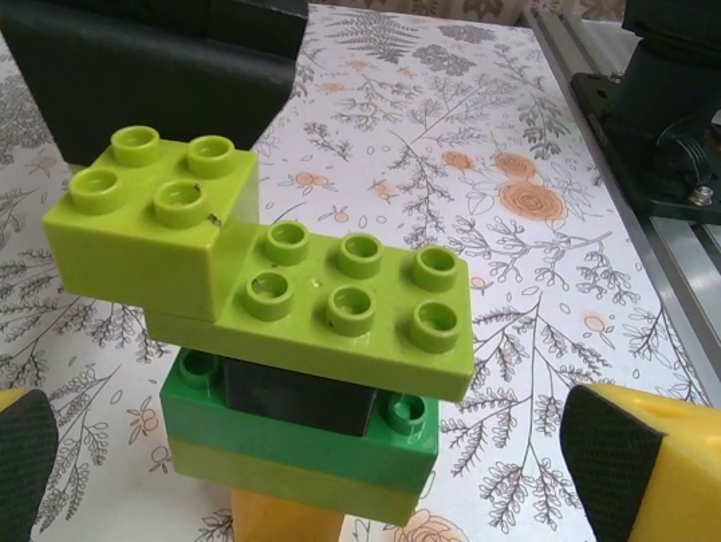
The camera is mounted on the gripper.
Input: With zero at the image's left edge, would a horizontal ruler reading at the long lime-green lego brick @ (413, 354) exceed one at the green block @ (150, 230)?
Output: Yes
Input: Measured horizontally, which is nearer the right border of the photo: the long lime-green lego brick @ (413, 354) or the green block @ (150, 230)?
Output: The long lime-green lego brick
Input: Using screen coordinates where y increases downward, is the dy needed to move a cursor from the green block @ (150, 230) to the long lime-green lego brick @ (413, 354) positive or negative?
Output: Positive
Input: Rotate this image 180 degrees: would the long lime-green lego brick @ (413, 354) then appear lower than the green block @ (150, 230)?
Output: No
